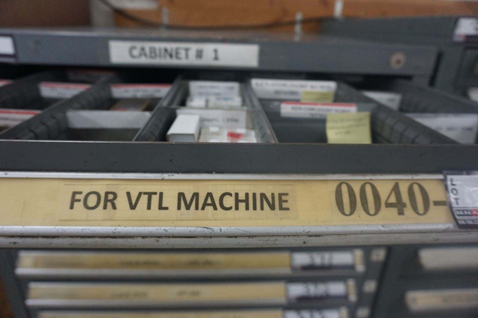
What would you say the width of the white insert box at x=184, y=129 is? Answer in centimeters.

2.3 cm

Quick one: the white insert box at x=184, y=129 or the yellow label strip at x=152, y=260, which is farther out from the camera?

the yellow label strip

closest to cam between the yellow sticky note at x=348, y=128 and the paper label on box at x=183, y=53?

the yellow sticky note

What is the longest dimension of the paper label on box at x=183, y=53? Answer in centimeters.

16.5 cm

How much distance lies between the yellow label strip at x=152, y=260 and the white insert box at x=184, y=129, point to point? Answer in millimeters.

131 mm

